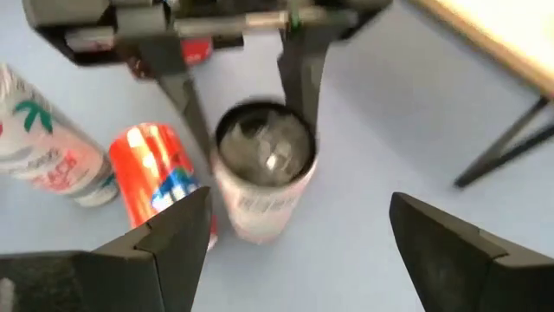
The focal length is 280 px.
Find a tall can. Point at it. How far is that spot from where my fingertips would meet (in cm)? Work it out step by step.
Where the fingertips would meet: at (307, 206), depth: about 10.9 cm
Tall can: at (53, 157), depth: about 20.4 cm
Ahead = object depth - fingertip depth = 20.4 - 10.9 = 9.5 cm
Right of the fingertips: about -17.6 cm
Down from the fingertips: about -1.9 cm
Distance = sqrt(ahead^2 + right^2 + down^2) = sqrt(9.5^2 + (-17.6)^2 + (-1.9)^2) = 20.1 cm
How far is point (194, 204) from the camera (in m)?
0.086
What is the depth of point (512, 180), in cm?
30.3
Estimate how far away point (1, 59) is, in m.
0.361
